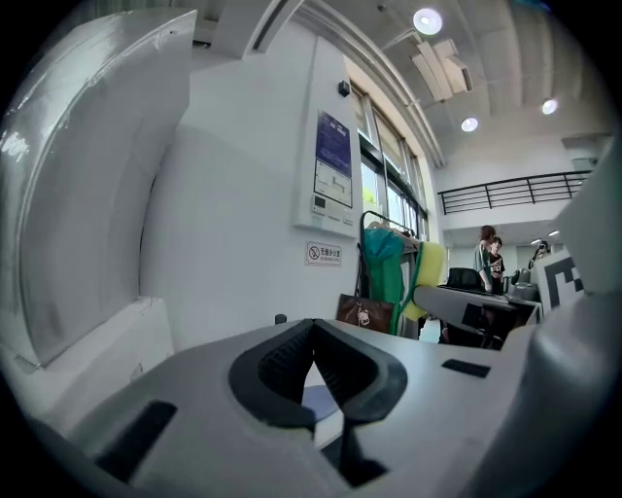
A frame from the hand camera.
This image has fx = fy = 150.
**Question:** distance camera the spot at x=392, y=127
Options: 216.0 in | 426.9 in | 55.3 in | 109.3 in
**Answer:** 109.3 in

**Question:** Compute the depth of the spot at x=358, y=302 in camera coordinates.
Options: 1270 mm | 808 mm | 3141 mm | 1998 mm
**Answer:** 808 mm

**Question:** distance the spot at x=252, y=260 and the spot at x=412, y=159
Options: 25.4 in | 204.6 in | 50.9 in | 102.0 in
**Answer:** 204.6 in

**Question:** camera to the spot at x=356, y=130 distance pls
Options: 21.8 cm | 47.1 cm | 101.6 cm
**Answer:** 101.6 cm

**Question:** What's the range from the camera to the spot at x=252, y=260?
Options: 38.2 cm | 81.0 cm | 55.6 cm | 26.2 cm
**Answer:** 55.6 cm

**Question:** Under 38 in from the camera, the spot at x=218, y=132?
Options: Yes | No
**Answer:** Yes

